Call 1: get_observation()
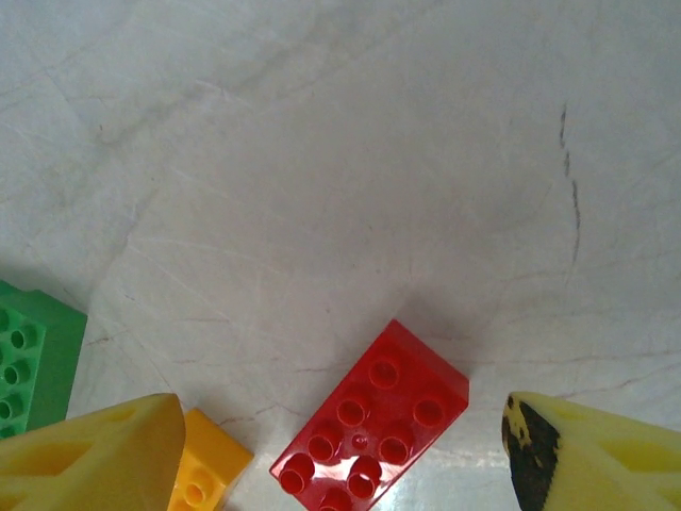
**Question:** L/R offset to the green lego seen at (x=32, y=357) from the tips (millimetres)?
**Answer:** left 123

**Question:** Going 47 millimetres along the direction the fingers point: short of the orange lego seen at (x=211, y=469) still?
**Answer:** no

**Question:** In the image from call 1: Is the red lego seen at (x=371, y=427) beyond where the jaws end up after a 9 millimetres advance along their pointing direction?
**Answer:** yes

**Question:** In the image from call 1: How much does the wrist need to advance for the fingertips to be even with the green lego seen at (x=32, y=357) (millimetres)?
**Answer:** 63

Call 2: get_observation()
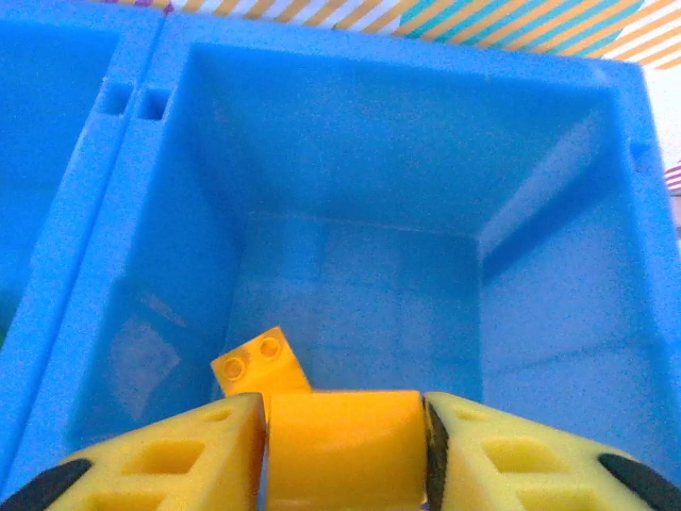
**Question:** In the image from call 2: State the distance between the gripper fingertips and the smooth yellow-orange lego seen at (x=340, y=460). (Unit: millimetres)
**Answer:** 12

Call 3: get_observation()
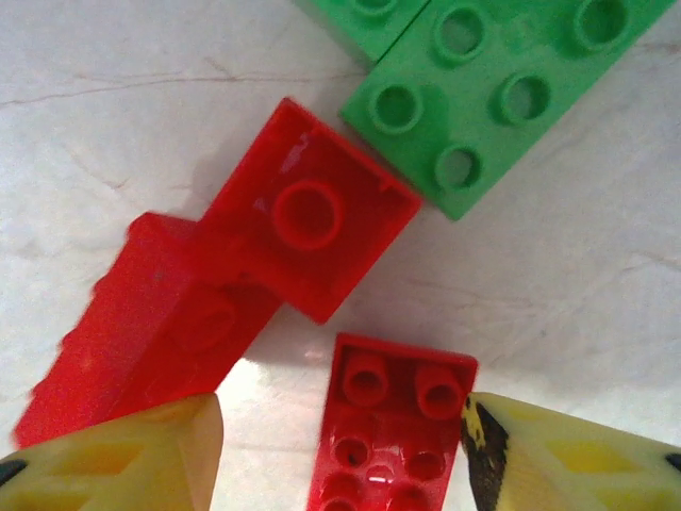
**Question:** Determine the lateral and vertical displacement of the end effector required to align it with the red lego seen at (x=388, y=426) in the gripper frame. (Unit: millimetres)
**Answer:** right 11; down 7

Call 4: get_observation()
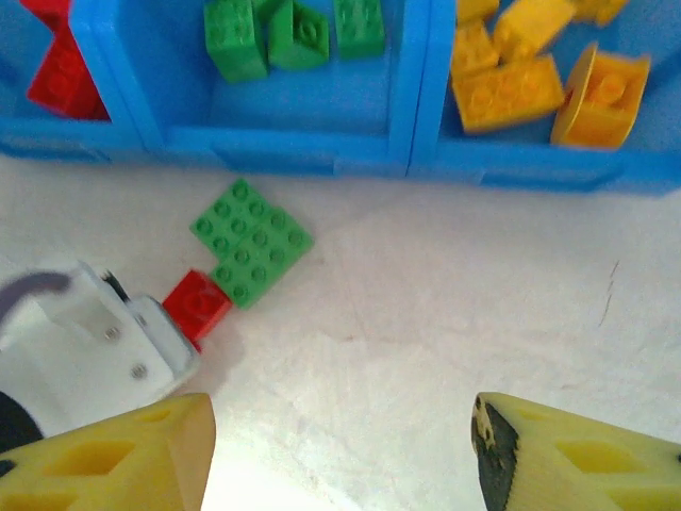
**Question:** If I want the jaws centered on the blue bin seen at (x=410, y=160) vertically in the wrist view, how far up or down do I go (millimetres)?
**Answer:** up 19

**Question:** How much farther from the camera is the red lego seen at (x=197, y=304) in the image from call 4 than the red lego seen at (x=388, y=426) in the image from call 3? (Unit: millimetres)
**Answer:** 163

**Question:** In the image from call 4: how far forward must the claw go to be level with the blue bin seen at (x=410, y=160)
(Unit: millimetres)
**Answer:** 161

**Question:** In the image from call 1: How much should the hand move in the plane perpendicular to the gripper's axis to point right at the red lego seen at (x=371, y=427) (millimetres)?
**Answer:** right 9; down 29

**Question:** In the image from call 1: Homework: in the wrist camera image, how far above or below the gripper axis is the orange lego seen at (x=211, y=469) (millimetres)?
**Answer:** down 58

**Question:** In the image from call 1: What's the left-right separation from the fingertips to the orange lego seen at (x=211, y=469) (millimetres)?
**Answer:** left 45

